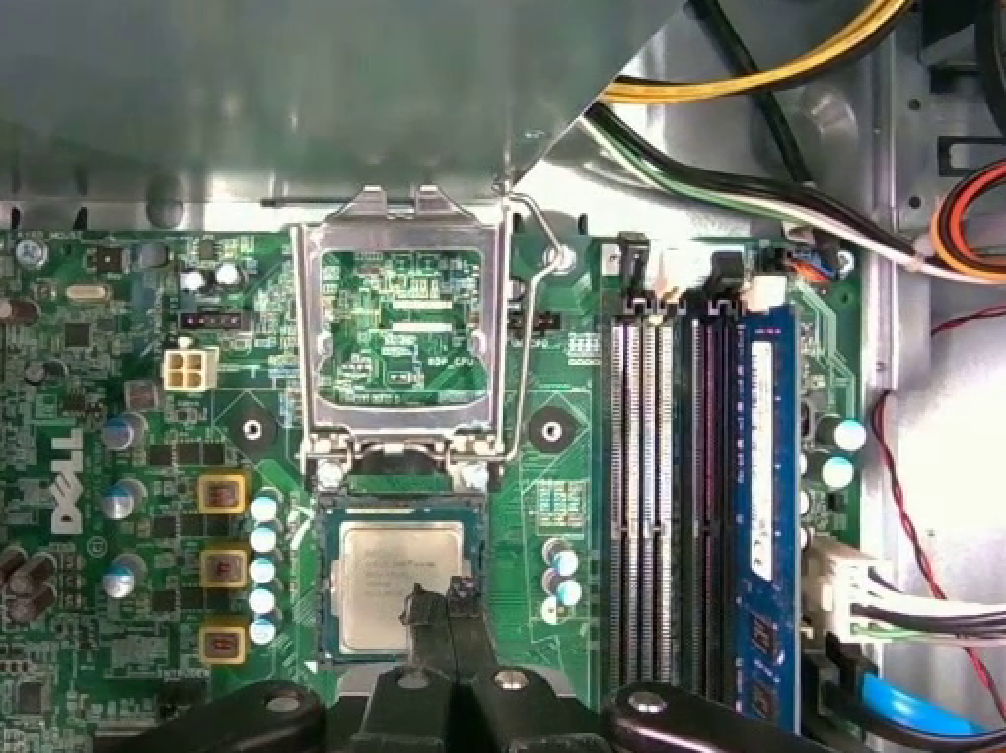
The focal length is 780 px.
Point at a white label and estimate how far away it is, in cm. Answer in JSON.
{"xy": [764, 351], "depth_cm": 17.7}
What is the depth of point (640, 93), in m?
0.172
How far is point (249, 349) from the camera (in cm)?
19.7
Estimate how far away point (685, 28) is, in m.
0.211
